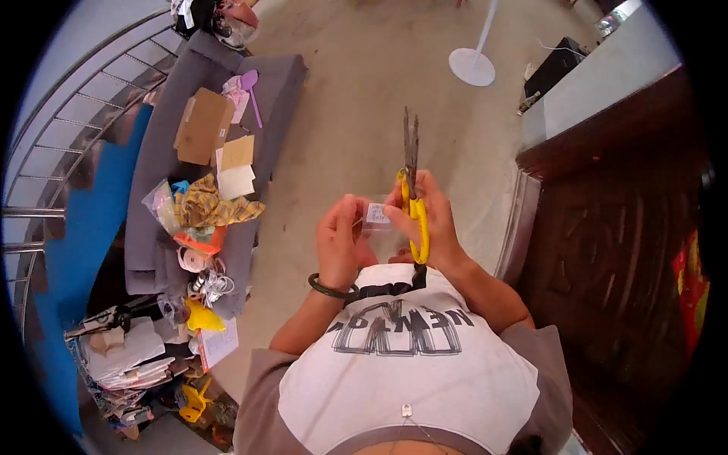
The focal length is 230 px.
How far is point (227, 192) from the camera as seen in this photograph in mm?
1241

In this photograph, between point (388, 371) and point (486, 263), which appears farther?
point (486, 263)

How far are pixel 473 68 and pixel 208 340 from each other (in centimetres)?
283.0

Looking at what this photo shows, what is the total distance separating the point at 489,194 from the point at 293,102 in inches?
56.92

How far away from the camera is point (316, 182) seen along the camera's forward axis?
145.7 centimetres

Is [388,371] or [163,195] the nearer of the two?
[388,371]

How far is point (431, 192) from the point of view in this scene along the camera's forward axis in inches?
10.85

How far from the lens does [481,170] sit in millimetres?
1378

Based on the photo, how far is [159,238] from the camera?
104.6cm

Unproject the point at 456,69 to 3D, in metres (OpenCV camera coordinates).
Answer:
(0.725, -1.165, 1.385)

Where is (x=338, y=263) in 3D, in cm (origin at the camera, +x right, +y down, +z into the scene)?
(-2.7, 5.0, 28.1)

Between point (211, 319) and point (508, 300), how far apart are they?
1.671m

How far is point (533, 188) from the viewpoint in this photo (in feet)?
4.303

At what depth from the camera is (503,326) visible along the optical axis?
0.285m

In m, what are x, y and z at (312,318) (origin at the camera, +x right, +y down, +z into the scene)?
(-0.070, 0.138, 0.313)

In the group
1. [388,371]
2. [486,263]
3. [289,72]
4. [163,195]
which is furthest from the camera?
[486,263]

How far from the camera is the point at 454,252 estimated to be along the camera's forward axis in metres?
0.268

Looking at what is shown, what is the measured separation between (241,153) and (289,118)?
422 millimetres

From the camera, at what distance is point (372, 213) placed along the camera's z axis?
0.957ft

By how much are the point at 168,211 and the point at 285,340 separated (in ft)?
4.325

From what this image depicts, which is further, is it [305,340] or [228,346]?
[228,346]

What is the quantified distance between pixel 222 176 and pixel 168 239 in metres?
0.545

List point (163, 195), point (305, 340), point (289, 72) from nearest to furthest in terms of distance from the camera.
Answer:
1. point (305, 340)
2. point (163, 195)
3. point (289, 72)
